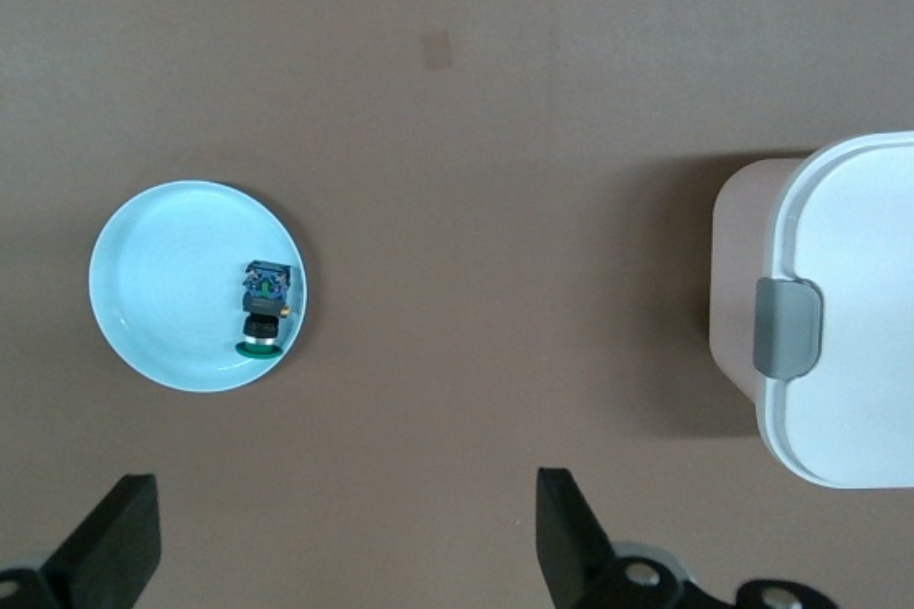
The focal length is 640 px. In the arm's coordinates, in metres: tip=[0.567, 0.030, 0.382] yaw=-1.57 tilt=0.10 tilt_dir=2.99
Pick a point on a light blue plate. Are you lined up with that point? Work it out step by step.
Light blue plate: at (175, 250)
Going straight down, the gripper lands at: (386, 226)
Error right in the picture ≈ -0.182 m
Error up in the picture ≈ -0.017 m
Picture right, in the arm's axes = (cos(yaw), sin(yaw)) = (cos(-1.57), sin(-1.57)) = (0.001, -1.000)
Picture up, in the arm's axes = (-sin(yaw), cos(yaw)) = (1.000, 0.001)
Move = error right × picture right + error up × picture up = -0.182 × (0.001, -1.000) + (-0.017) × (1.000, 0.001) = (-0.017, 0.182) m
Target = tip + move = (0.567, 0.030) + (-0.017, 0.182) = (0.550, 0.212) m
Distance to move = √((-0.017)² + 0.182²) = 0.183 m
Lined up (within 0.02 m)? 0.183 ≥ 0.02, so no
